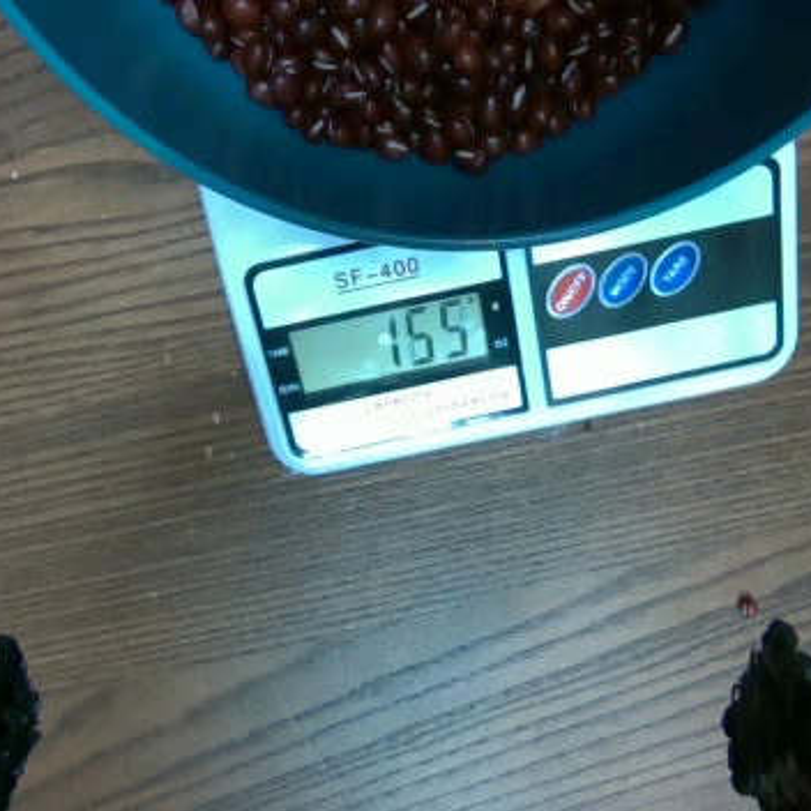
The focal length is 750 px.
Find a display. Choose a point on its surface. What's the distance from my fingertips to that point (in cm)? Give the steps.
Where the fingertips would meet: at (392, 681), depth ≈ 9.5 cm
Display: at (425, 335), depth ≈ 20.5 cm
Forward = object depth − fingertip depth = 20.5 − 9.5 = 11.0 cm
Right of the fingertips ≈ 0.8 cm
Down from the fingertips ≈ -5.6 cm
Straight-line distance = √(forward² + right² + down²) = √(11.0² + 0.8² + (-5.6)²) = 12.4 cm
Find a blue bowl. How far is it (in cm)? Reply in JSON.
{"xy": [777, 56], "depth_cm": 13.4}
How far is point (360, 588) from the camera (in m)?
0.240
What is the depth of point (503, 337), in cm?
20.6
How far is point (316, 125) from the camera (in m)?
0.162
